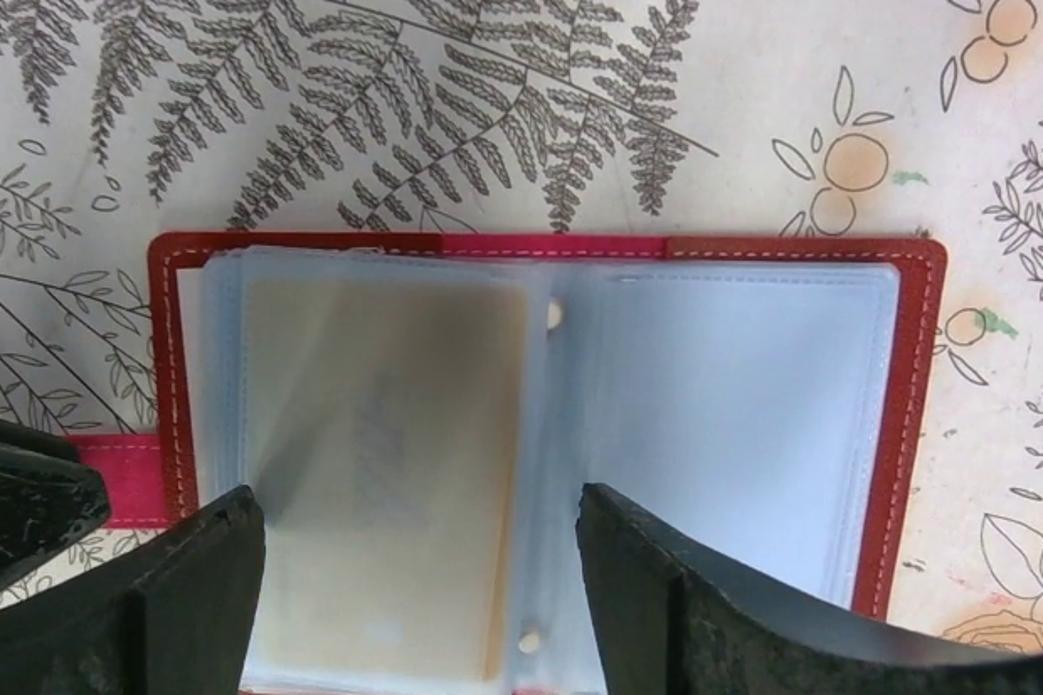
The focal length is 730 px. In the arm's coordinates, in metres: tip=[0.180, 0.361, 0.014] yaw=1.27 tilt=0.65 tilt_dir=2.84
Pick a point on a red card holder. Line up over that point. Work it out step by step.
Red card holder: pixel (182, 251)
Going straight down, the gripper lands at: (420, 501)
Gap right in the picture: about -0.047 m
Gap up in the picture: about 0.050 m
Picture right, in the arm's axes = (cos(yaw), sin(yaw)) = (cos(1.27), sin(1.27)) = (0.296, 0.955)
Picture up, in the arm's axes = (-sin(yaw), cos(yaw)) = (-0.955, 0.296)
Move = gap right * picture right + gap up * picture up = -0.047 * (0.296, 0.955) + 0.050 * (-0.955, 0.296) = (-0.062, -0.030) m
Goal = tip + move = (0.180, 0.361) + (-0.062, -0.030) = (0.118, 0.331) m
Length of the move = sqrt((-0.062)^2 + (-0.030)^2) = 0.069 m
Lined up already (within 0.02 m)? 0.069 >= 0.02, so no
